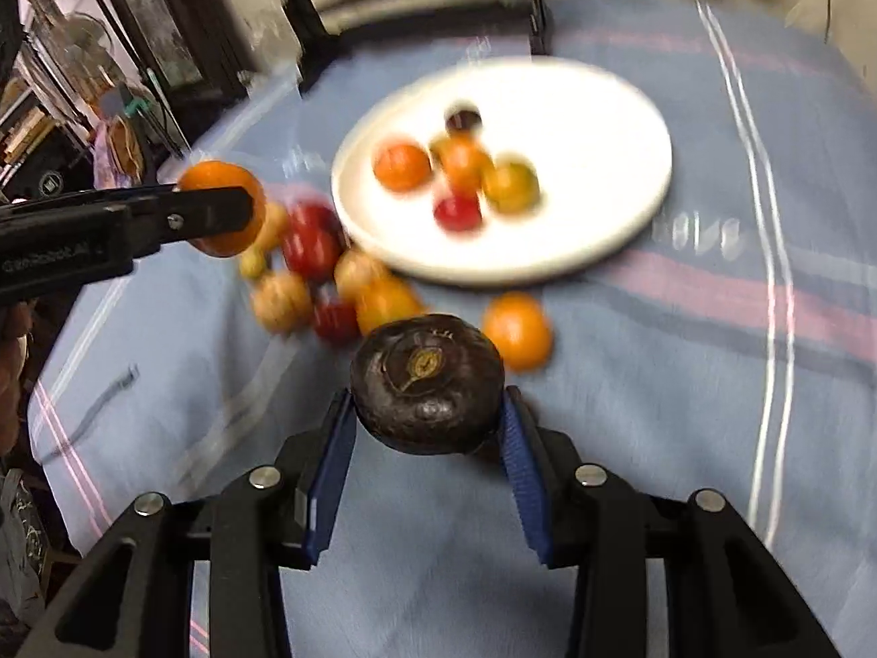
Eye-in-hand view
How far is the dark fruit from me, looking through this camera?
[A] 0.05 m [B] 0.11 m

B

Is the width of the dark fruit above 0.02 m?
[A] No [B] Yes

B

